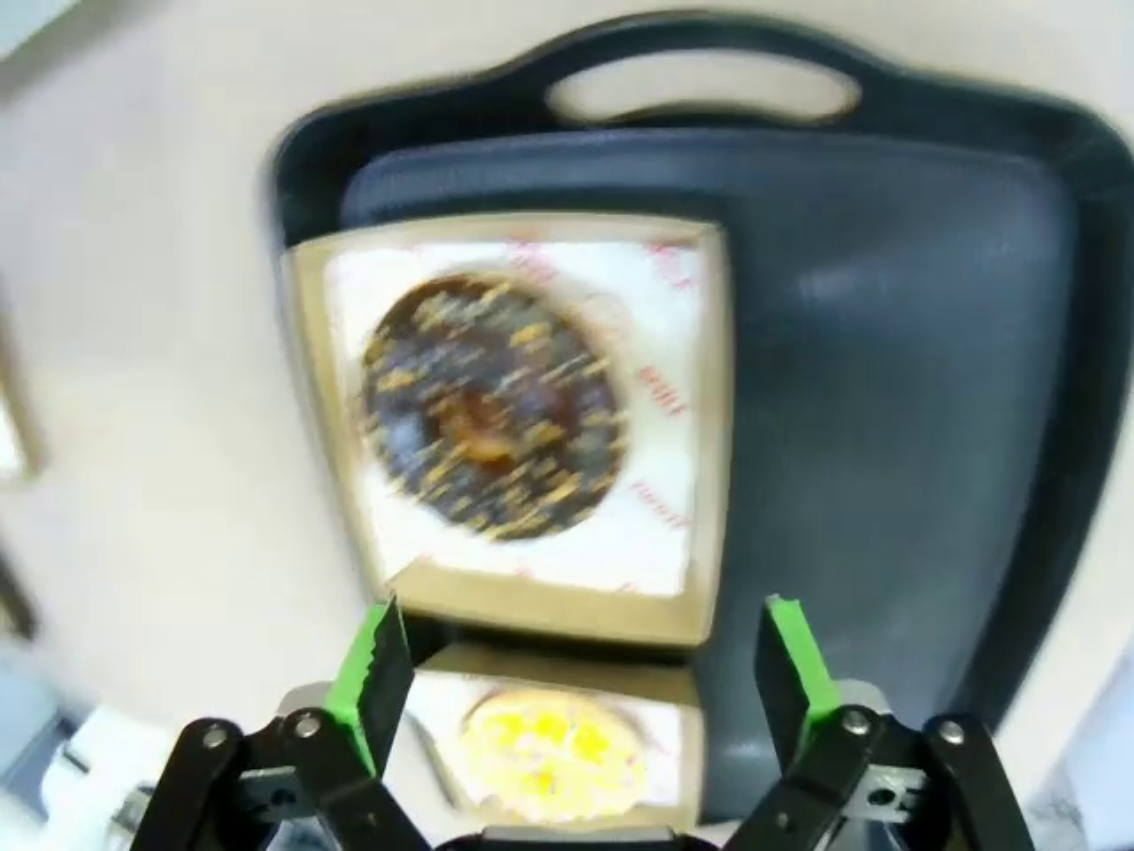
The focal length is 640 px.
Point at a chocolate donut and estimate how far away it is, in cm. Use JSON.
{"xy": [489, 403], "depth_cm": 19.4}
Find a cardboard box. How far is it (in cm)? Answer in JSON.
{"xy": [509, 598], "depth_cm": 23.9}
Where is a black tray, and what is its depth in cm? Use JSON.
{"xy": [931, 243], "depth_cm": 17.3}
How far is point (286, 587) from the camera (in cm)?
32.0
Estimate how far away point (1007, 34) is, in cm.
13.6
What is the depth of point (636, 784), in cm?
27.1
